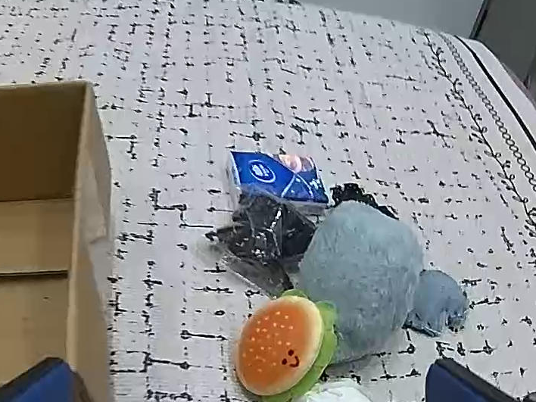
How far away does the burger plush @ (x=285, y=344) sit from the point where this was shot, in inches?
11.6in
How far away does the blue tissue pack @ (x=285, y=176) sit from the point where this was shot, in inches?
16.9in
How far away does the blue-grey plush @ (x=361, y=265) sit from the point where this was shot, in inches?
12.3in
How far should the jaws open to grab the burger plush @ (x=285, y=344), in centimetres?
5.0cm
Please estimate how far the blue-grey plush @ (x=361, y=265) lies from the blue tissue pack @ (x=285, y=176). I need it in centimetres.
13.6cm
